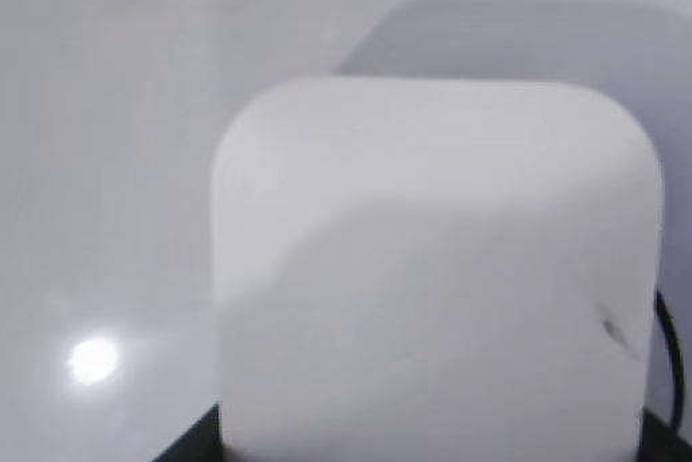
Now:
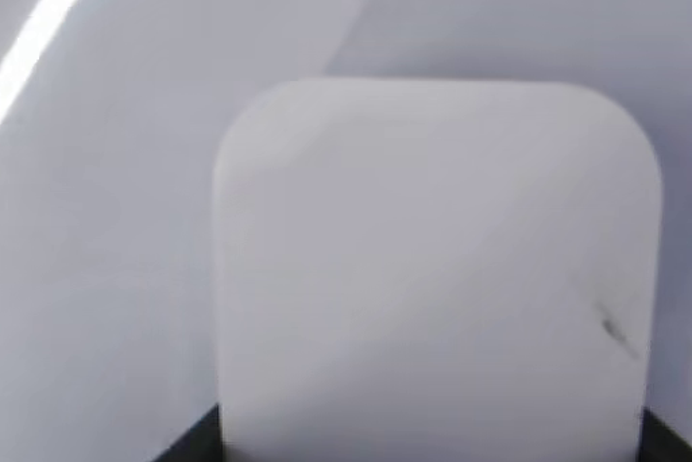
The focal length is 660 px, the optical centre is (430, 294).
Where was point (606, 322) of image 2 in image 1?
moved
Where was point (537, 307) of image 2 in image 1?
out of view
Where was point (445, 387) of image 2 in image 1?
out of view
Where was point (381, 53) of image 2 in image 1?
out of view
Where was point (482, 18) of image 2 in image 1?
out of view
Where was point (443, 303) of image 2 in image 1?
out of view
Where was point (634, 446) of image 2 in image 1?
on the gripper
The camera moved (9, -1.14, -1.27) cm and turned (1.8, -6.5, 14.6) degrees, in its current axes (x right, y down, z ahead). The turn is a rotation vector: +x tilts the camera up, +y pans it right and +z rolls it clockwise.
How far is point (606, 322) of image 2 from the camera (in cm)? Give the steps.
Same point in image 1: it moved, so can't triangulate
Depth by eye: about 9.2 cm
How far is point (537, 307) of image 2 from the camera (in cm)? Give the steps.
Same point in image 1: out of view, so can't triangulate
Depth by eye: about 9.2 cm
